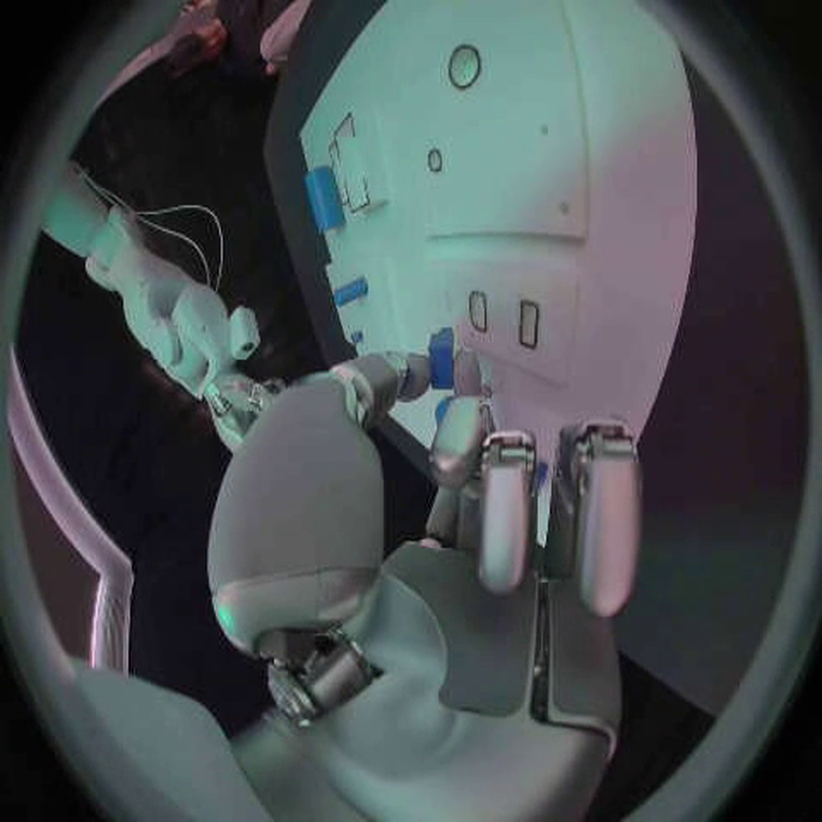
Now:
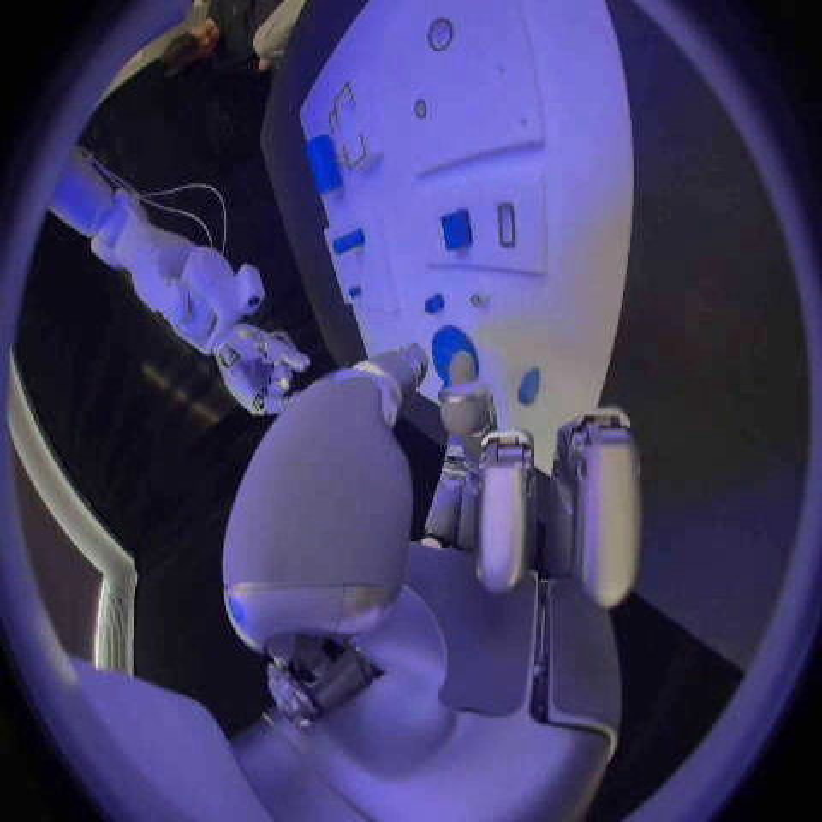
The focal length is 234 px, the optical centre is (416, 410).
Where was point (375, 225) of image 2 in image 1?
[379, 276]
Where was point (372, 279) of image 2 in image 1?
[374, 329]
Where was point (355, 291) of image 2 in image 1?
[357, 336]
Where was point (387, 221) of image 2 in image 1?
[393, 278]
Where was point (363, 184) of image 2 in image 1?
[368, 229]
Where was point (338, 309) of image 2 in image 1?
[339, 341]
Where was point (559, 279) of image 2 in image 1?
[580, 394]
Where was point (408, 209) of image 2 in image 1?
[416, 272]
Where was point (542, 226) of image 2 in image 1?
[569, 336]
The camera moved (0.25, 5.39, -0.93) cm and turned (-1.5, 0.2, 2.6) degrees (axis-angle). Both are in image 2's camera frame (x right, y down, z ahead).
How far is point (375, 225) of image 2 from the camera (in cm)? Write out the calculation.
Same point in image 1: (379, 276)
Lens distortion: too large to triangulate
Estimated depth ≈ 22.8 cm
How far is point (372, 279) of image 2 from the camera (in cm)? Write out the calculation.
Same point in image 1: (374, 329)
Lens distortion: too large to triangulate
Estimated depth ≈ 28.4 cm
